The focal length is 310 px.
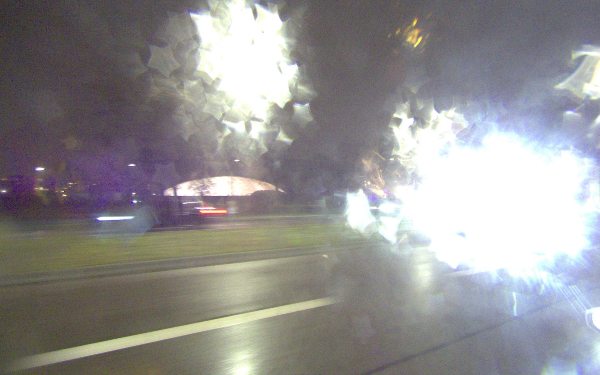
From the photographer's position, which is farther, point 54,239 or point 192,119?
point 192,119

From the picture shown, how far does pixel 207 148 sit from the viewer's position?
841 inches

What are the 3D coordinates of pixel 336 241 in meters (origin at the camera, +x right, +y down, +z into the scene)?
(0.93, 1.35, 8.34)

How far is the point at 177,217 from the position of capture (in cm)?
1411

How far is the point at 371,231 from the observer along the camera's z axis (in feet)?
33.3

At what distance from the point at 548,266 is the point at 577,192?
17.7m

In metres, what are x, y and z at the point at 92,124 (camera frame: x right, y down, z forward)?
(-13.02, -3.88, 19.04)

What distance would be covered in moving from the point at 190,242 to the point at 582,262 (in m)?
9.13

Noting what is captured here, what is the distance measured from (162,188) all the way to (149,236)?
169ft

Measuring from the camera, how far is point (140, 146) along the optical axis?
64.7 feet

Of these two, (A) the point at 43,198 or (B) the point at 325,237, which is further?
(A) the point at 43,198

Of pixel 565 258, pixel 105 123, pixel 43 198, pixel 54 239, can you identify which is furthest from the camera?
pixel 43 198

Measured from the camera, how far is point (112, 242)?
7.69 metres

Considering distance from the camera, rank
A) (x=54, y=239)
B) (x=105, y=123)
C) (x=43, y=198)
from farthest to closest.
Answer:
(x=43, y=198), (x=105, y=123), (x=54, y=239)

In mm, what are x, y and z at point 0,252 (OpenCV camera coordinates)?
(-6406, 1267, 6521)

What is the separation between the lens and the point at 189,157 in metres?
22.6

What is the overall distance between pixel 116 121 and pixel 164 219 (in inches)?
379

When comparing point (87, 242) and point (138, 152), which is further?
point (138, 152)

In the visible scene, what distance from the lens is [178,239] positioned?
817 cm

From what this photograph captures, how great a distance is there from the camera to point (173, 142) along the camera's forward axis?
68.2 feet

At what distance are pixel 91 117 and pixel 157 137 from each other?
398 centimetres

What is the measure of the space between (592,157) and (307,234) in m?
20.2

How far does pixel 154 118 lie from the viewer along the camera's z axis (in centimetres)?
2097
